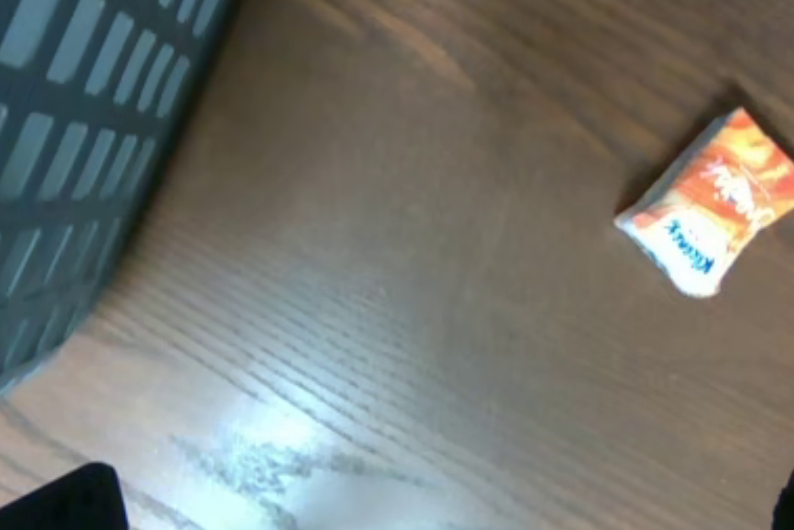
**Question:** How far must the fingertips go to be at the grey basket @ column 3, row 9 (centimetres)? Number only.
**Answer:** 14.4

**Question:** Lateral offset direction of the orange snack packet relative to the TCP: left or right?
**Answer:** right

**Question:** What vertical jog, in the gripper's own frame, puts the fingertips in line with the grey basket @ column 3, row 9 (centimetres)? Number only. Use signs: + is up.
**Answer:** 5.6

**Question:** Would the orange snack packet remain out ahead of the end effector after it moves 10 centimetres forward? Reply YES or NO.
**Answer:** YES

